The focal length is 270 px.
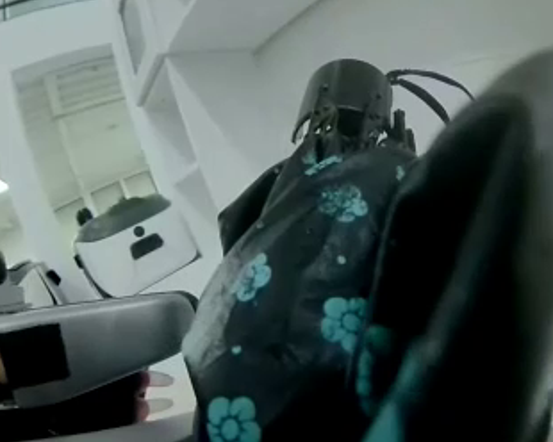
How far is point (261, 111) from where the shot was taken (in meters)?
0.743

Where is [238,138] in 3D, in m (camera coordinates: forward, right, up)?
(0.705, -0.101, 0.212)

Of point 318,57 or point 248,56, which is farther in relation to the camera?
point 248,56

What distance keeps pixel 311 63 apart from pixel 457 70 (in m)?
0.342

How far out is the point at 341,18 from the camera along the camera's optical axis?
0.503 meters

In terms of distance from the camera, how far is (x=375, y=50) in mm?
475

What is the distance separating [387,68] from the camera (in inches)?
18.46

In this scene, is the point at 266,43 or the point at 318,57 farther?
the point at 266,43

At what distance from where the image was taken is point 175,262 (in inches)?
56.50

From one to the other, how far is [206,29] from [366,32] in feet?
1.094

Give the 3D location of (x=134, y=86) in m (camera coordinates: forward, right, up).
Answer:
(0.800, -0.447, 0.416)

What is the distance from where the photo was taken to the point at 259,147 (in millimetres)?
738

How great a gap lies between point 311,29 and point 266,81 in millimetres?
203

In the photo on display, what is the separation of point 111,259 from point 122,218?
0.201m

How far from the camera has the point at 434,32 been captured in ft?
1.226

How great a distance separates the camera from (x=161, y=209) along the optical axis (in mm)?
1456

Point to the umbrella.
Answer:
[297,271]
